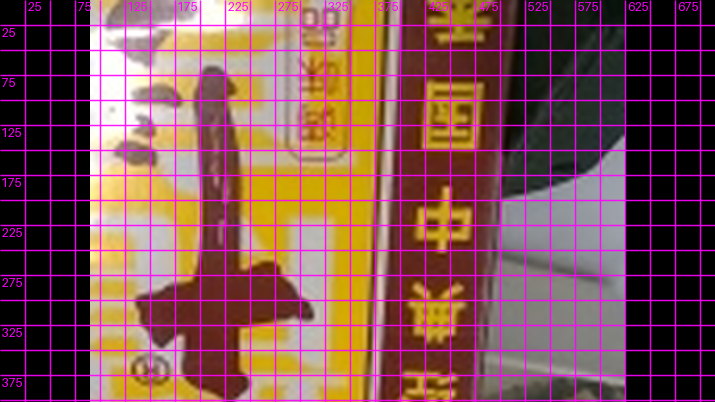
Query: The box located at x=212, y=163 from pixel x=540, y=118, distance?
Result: about 0.028 m
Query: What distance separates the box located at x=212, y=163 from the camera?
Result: about 0.080 m
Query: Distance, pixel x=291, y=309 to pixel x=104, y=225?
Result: about 0.019 m
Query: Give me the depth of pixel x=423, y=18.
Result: about 0.075 m
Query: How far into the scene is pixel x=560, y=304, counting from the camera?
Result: about 0.343 m
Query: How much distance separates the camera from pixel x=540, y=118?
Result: about 0.077 m
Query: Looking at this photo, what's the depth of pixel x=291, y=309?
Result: about 0.087 m
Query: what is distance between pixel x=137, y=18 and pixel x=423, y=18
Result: about 0.024 m
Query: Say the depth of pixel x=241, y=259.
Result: about 0.085 m
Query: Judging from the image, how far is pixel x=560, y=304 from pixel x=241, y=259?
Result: about 0.273 m
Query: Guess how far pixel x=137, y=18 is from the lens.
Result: about 0.073 m
